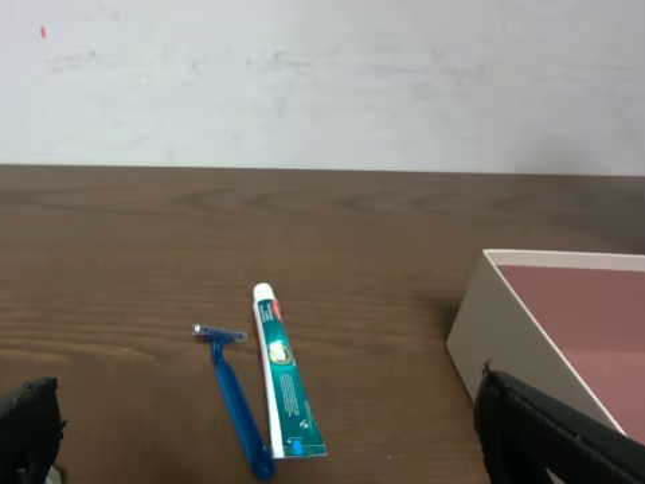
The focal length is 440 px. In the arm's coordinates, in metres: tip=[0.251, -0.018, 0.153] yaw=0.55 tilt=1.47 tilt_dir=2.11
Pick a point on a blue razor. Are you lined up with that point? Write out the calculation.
Blue razor: pixel (219, 336)
Where the gripper would land if it went straight down: below the image
Error right in the image ~ -0.018 m
Error up in the image ~ 0.183 m
Image right, in the arm's axes = (cos(yaw), sin(yaw)) = (cos(0.55), sin(0.55)) = (0.853, 0.523)
Image up, in the arm's axes = (-sin(yaw), cos(yaw)) = (-0.523, 0.853)
Move = error right * image right + error up * image up = -0.018 * (0.853, 0.523) + 0.183 * (-0.523, 0.853) = (-0.111, 0.147) m
Target = tip + move = (0.251, -0.018) + (-0.111, 0.147) = (0.140, 0.129) m
Length of the move = sqrt((-0.111)**2 + 0.147**2) = 0.184 m
Lined up (within 0.02 m)? 0.184 >= 0.02, so no
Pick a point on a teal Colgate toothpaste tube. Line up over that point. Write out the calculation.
Teal Colgate toothpaste tube: pixel (297, 437)
Where the gripper would land if it went straight down: below the image
Error right in the image ~ 0.035 m
Error up in the image ~ 0.097 m
Image right, in the arm's axes = (cos(yaw), sin(yaw)) = (cos(0.55), sin(0.55)) = (0.853, 0.523)
Image up, in the arm's axes = (-sin(yaw), cos(yaw)) = (-0.523, 0.853)
Move = error right * image right + error up * image up = 0.035 * (0.853, 0.523) + 0.097 * (-0.523, 0.853) = (-0.021, 0.101) m
Target = tip + move = (0.251, -0.018) + (-0.021, 0.101) = (0.230, 0.083) m
Length of the move = sqrt((-0.021)**2 + 0.101**2) = 0.103 m
Lined up before the move (within 0.02 m)? 0.103 >= 0.02, so no
